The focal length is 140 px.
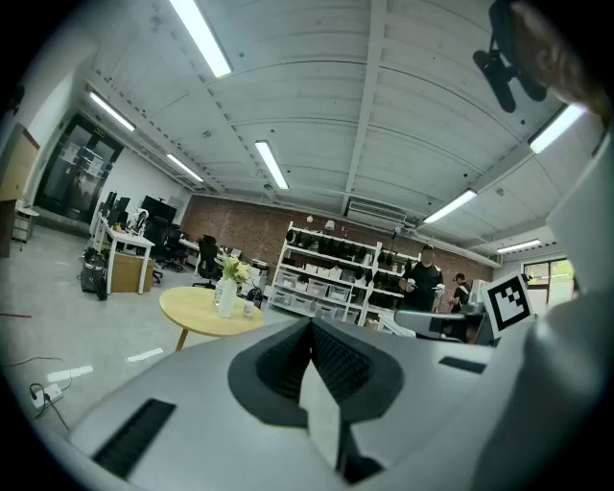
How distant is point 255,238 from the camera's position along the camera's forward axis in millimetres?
3950

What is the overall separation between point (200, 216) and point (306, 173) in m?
4.110

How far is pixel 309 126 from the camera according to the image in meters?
1.620

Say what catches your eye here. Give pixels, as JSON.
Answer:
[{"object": "table white shelves", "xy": [326, 267]}]

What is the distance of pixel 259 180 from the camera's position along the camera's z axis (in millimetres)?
3149

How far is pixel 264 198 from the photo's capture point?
13.454 ft

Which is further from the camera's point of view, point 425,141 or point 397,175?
point 397,175

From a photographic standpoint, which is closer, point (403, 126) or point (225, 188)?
point (403, 126)

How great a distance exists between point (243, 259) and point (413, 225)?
4545mm

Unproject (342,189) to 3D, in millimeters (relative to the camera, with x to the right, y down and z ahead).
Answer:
(764, -1264, 2929)

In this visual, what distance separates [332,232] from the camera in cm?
366.3

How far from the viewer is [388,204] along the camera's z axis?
2.540 meters

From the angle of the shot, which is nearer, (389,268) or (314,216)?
(389,268)

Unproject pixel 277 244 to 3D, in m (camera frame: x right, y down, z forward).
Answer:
(-0.795, -0.110, 3.838)

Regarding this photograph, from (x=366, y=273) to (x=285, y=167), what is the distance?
8.975ft

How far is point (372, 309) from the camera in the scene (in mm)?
2681

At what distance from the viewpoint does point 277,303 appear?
9.479ft

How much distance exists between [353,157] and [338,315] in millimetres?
2758
